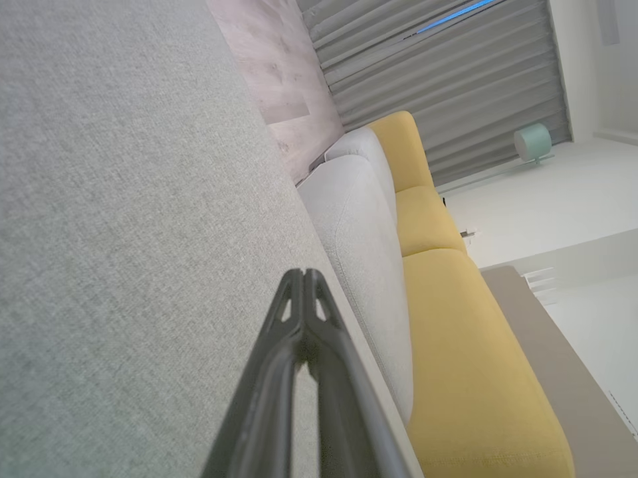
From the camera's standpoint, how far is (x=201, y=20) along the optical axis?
30.1 cm

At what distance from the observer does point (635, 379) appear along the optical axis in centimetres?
128.1

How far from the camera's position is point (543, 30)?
2.985m

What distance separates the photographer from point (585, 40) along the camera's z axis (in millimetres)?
2912

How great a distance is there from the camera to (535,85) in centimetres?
315.7

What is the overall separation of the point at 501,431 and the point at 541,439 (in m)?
0.081

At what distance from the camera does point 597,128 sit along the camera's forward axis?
3160 millimetres

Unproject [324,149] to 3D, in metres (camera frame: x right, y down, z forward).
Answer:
(0.036, -0.639, 2.349)

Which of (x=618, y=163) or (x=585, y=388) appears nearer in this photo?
(x=585, y=388)

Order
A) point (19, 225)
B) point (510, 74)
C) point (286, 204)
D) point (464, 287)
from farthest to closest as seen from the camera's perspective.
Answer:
point (510, 74), point (464, 287), point (286, 204), point (19, 225)

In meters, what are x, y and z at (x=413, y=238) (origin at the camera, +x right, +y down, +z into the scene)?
(0.527, -0.001, 1.857)

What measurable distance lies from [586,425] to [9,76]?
4.606 feet

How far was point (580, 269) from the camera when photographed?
182.4 cm

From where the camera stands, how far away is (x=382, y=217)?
46.22 inches

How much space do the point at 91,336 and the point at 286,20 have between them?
9.430 feet

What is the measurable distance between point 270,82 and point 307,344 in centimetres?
178.2

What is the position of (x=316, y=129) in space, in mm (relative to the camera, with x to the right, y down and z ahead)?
(-20, -761, 2289)

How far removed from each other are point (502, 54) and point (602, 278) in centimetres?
231.5

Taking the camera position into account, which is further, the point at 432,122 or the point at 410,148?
the point at 432,122

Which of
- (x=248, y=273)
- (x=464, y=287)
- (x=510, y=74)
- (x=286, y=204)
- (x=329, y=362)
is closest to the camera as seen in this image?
(x=329, y=362)

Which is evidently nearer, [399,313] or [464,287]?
[399,313]

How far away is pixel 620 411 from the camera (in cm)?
118.9

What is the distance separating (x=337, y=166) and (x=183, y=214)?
117.3 cm
